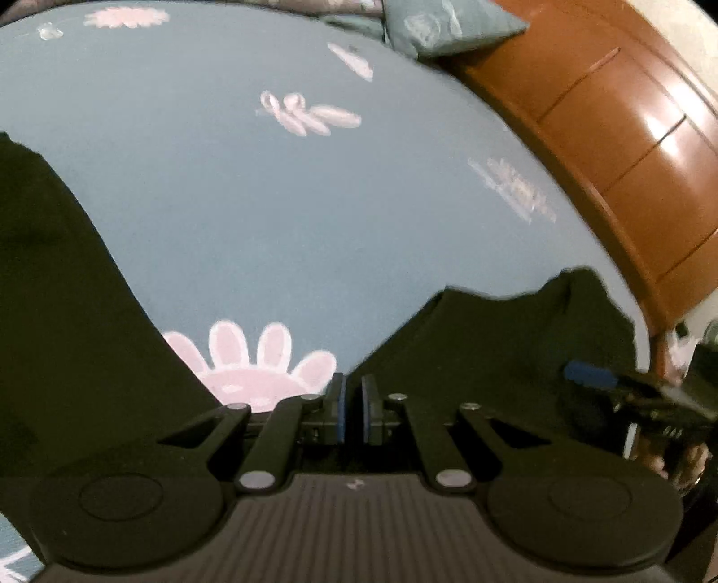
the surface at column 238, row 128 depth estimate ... 24 centimetres
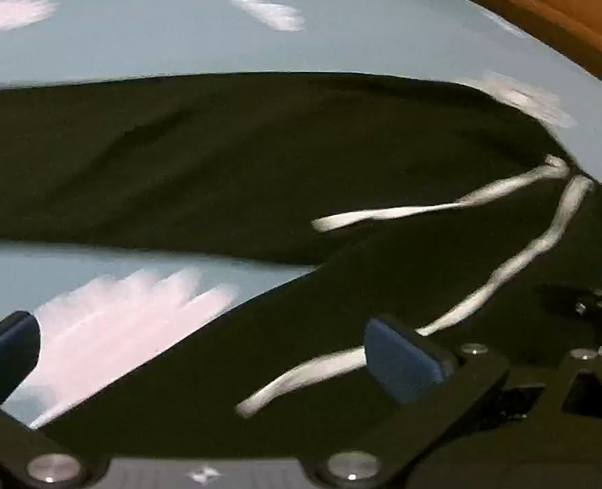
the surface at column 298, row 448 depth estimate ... 24 centimetres
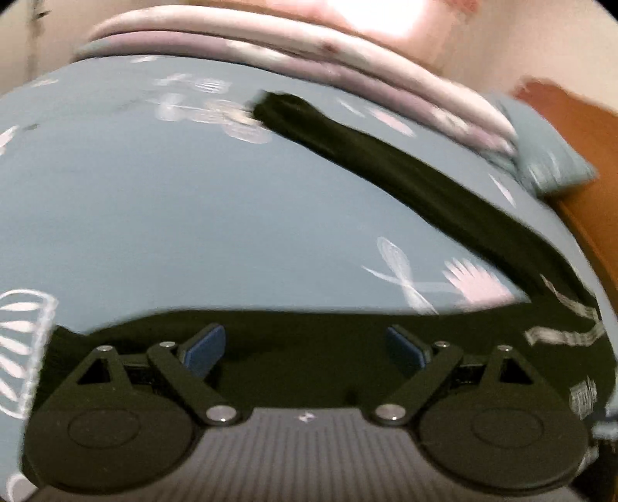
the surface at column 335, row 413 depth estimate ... 6 centimetres
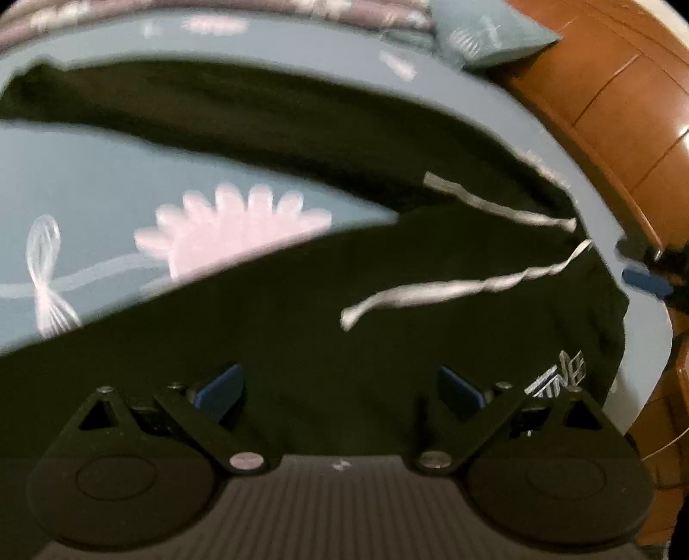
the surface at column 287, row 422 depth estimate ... 15 centimetres
